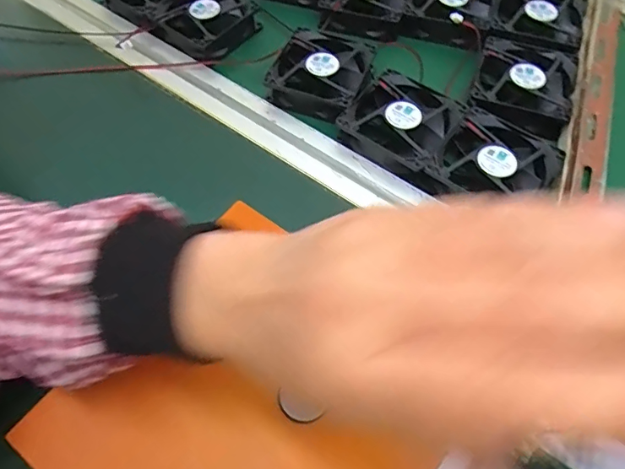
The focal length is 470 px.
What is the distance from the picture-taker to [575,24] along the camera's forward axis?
0.437 metres

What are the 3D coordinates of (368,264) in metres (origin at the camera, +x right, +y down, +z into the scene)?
(0.016, 0.008, 0.133)

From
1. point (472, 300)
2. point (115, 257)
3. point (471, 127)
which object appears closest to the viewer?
point (472, 300)

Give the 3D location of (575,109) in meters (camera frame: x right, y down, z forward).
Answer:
(0.209, -0.100, 0.380)

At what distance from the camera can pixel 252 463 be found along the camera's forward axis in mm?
253

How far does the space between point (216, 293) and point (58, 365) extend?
0.108m

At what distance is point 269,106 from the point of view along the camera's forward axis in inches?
16.46

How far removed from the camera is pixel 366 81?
0.403m

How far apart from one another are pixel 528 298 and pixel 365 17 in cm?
40.7

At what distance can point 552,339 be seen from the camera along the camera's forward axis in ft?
0.339

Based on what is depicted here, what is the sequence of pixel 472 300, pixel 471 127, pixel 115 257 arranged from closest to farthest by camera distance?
pixel 472 300, pixel 115 257, pixel 471 127

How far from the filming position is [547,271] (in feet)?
0.366

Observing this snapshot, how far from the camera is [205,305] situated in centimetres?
18.5

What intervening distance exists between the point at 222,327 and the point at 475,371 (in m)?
0.101

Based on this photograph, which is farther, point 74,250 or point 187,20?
point 187,20

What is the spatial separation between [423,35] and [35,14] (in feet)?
1.654

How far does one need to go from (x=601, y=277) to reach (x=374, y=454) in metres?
0.186

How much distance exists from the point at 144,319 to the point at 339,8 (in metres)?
0.369

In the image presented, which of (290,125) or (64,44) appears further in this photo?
(64,44)

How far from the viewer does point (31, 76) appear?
424 mm

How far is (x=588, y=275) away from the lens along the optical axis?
0.110 metres

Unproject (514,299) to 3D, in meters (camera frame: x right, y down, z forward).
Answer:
(0.045, 0.015, 0.108)

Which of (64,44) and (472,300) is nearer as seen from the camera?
(472,300)
